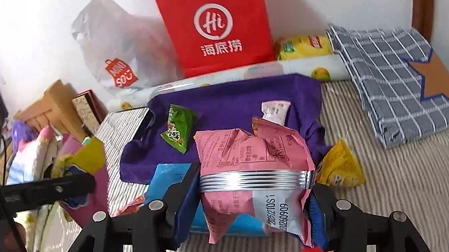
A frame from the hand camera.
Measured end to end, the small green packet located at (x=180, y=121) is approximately 2.9 inches.
